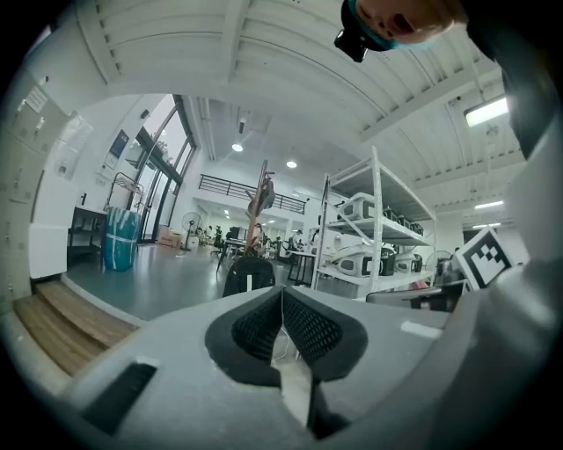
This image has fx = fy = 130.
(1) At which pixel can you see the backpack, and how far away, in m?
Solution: (x=244, y=275), 0.63 m
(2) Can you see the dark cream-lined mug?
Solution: No
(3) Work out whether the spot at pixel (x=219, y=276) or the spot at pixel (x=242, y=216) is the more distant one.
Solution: The spot at pixel (x=242, y=216)
